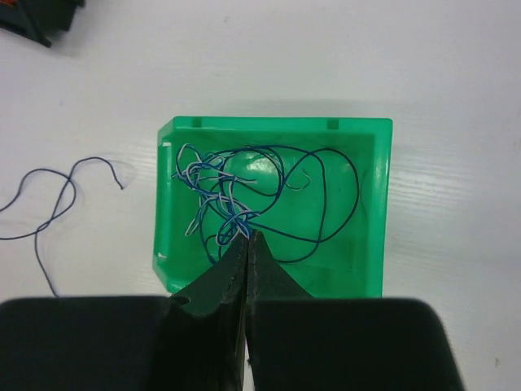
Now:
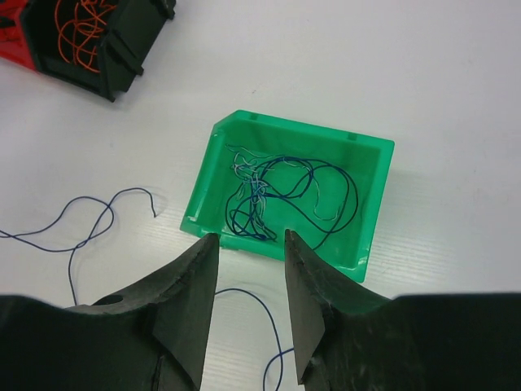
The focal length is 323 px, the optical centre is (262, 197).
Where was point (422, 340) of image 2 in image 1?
on the gripper
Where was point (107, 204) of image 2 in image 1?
[67, 176]
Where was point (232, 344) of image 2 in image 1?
hidden
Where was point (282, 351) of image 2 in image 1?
hidden
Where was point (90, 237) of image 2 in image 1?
[54, 216]
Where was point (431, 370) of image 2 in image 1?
on the gripper
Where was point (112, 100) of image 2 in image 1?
[48, 45]
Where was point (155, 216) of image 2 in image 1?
[123, 188]
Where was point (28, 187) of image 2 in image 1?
out of view
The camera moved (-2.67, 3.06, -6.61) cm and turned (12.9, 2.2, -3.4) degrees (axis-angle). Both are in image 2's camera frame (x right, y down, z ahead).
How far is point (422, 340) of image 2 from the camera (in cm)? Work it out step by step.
In image 1: it moves with the camera, so can't triangulate
Estimated depth: about 3.1 cm
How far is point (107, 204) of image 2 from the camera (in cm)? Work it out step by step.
In image 1: (67, 176)
Lens distortion: small
Corrected for the turn = (67, 176) rotated by (-12.9, -2.2, 3.4) degrees = (48, 237)
Shift in x = 48 - 107 = -59 px
Pixels from centre = 48 - 262 = -214 px
Depth = (focal length * move right - pixels from centre * move ahead) / shift = (323 * (-2.67) - (-214) * (-6.61)) / (-59) = (-862.41 - 1414.54) / (-59) = -2276.95 / (-59) = 38.6 cm
